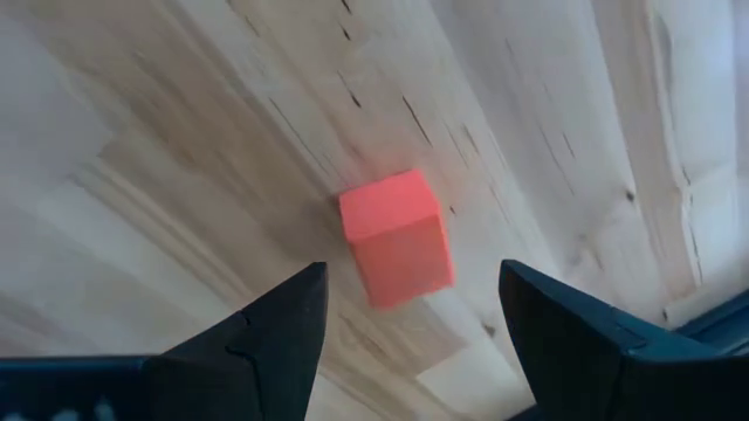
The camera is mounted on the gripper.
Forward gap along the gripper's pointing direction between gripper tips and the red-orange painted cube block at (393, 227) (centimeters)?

About 1.1 cm, forward only.

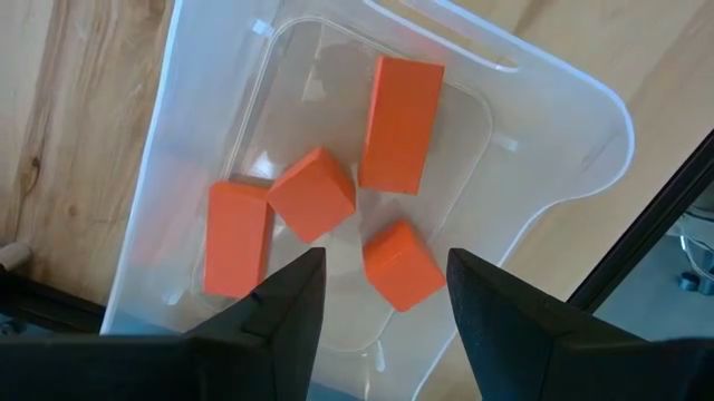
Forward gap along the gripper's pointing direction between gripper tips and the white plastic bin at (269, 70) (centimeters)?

About 8.8 cm, forward only.

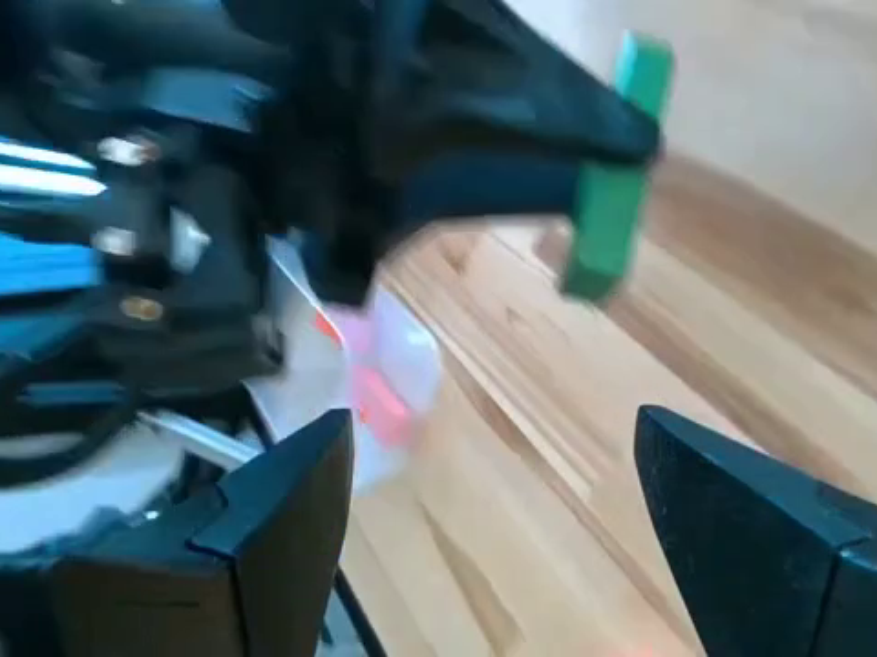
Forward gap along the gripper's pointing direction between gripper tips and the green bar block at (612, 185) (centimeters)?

About 6.3 cm, forward only.

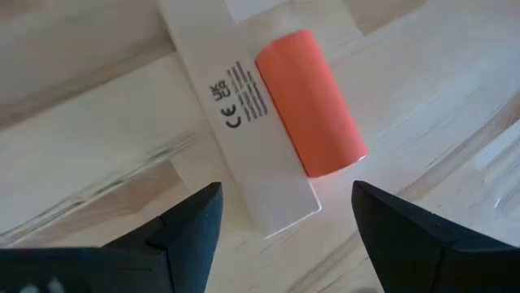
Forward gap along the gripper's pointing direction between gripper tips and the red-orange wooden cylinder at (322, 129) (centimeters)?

About 1.6 cm, forward only.

